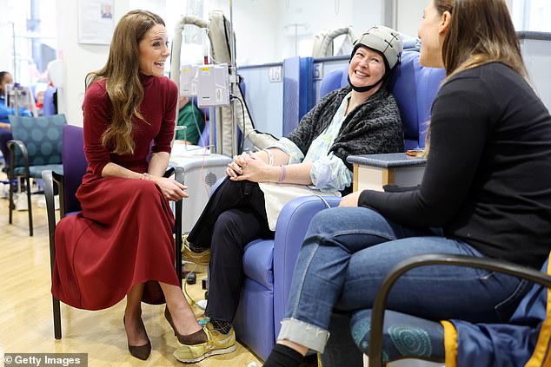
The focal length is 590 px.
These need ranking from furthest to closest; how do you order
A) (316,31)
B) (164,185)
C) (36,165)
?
1. (316,31)
2. (36,165)
3. (164,185)

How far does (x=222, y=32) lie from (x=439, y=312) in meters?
2.46

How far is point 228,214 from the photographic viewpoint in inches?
90.1

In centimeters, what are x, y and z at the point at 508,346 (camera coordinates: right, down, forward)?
(49, 34, 123)

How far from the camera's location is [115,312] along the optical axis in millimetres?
2738

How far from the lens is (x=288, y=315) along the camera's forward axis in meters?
1.39

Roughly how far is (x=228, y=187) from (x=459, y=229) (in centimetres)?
114

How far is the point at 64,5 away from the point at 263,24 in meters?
4.12

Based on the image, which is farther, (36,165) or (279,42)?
(279,42)

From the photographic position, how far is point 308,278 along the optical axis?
1.39 meters

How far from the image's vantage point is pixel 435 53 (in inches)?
61.3

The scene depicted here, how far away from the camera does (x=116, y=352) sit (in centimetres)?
230

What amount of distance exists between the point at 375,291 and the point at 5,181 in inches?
192

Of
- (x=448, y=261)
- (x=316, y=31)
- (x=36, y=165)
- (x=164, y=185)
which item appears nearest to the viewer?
(x=448, y=261)

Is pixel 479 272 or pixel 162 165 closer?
pixel 479 272

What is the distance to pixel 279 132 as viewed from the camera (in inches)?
155

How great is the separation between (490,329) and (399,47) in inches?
53.1

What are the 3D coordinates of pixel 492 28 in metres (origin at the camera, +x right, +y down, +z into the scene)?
(0.51, -0.37, 1.39)

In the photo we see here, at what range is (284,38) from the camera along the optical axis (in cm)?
857

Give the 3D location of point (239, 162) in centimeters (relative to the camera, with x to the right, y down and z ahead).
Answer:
(-14, -8, 229)

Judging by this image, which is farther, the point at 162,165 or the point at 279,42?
the point at 279,42

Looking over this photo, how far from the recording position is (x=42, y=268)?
3.43 metres

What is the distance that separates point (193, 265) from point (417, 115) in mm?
1603
